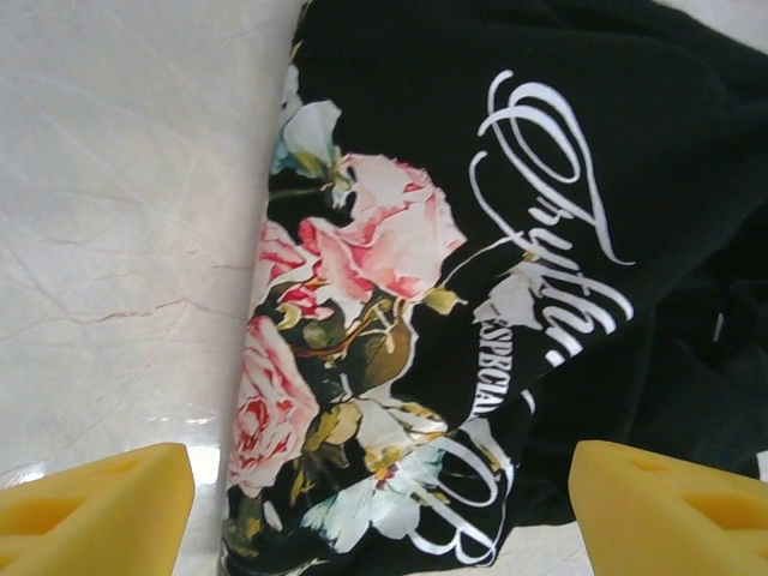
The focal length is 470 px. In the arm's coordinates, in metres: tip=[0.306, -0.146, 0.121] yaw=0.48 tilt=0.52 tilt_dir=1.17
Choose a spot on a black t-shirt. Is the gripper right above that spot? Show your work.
Black t-shirt: pixel (510, 269)
Spot straight below the gripper: (288, 364)
Gap right in the image: about 0.085 m
Gap up in the image: about 0.030 m
Image right, in the arm's axes = (cos(yaw), sin(yaw)) = (cos(0.48), sin(0.48)) = (0.887, 0.462)
Image up, in the arm's axes = (-sin(yaw), cos(yaw)) = (-0.462, 0.887)
Move = gap right * image right + gap up * image up = 0.085 * (0.887, 0.462) + 0.030 * (-0.462, 0.887) = (0.062, 0.066) m
Target = tip + move = (0.306, -0.146) + (0.062, 0.066) = (0.368, -0.080) m
Length of the move = sqrt(0.062^2 + 0.066^2) = 0.091 m
Lined up (within 0.02 m)? 0.091 >= 0.02, so no
